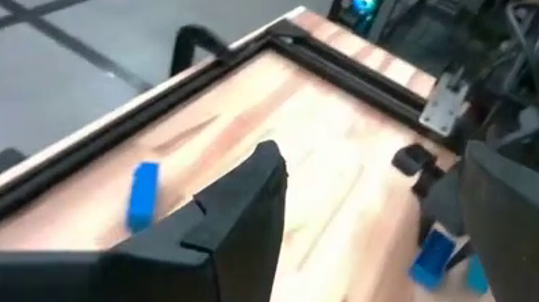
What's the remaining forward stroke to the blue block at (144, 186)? Approx. 10.7 in.
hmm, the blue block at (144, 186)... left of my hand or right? I'm going with left.
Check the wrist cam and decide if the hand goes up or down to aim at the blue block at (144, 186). Nudge it down.
